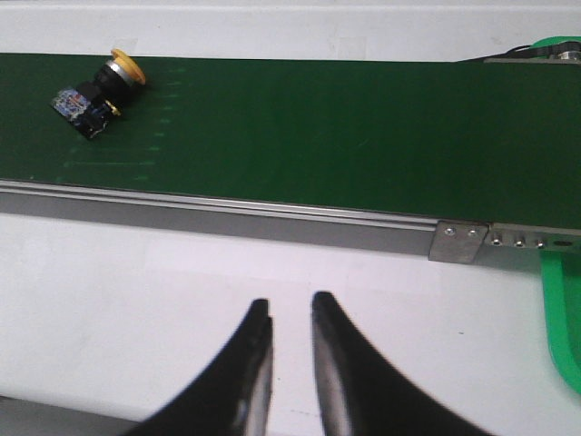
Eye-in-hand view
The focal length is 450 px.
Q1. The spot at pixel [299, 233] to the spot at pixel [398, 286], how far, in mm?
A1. 98 millimetres

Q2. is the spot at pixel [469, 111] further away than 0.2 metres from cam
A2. yes

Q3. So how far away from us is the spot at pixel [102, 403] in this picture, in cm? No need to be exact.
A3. 36 centimetres

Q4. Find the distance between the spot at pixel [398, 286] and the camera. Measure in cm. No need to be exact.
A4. 37 centimetres

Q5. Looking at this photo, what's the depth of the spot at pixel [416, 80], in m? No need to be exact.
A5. 0.38 metres

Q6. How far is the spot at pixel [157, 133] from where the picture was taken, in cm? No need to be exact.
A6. 39 centimetres

